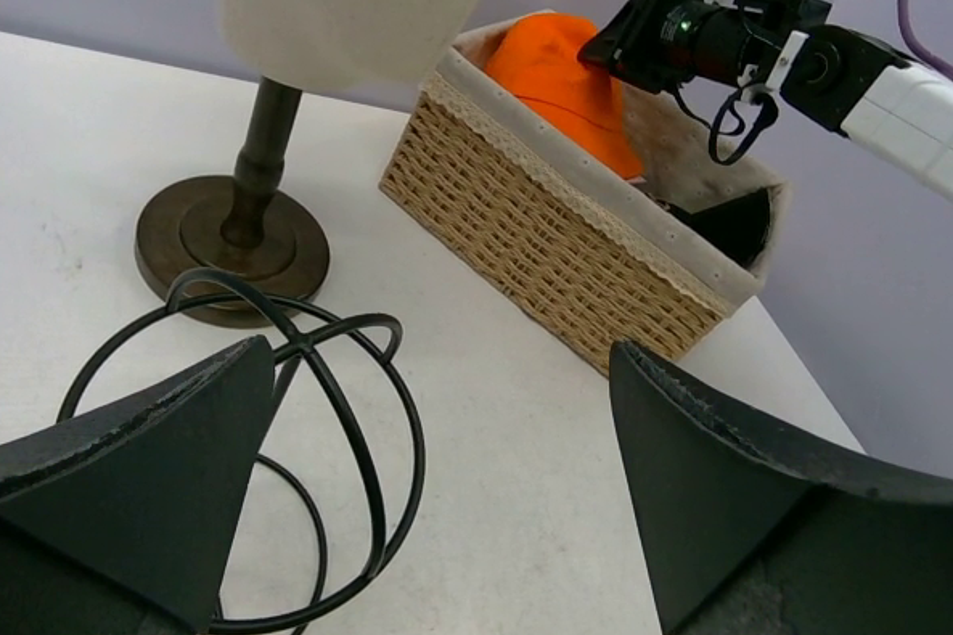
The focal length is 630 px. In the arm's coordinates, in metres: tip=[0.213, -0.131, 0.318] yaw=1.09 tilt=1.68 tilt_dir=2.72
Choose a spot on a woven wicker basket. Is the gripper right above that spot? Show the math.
Woven wicker basket: pixel (590, 258)
Spot straight below the gripper: below the picture
Error right in the picture ≈ 0.219 m
Error up in the picture ≈ 0.337 m
Picture right, in the arm's axes = (cos(yaw), sin(yaw)) = (cos(1.09), sin(1.09)) = (0.462, 0.887)
Picture up, in the arm's axes = (-sin(yaw), cos(yaw)) = (-0.887, 0.462)
Move = error right * picture right + error up * picture up = 0.219 * (0.462, 0.887) + 0.337 * (-0.887, 0.462) = (-0.198, 0.350) m
New position = tip + move = (0.213, -0.131) + (-0.198, 0.350) = (0.015, 0.219) m
Length of the move = sqrt((-0.198)^2 + 0.350^2) = 0.402 m
Lined up (within 0.02 m)? 0.402 >= 0.02, so no
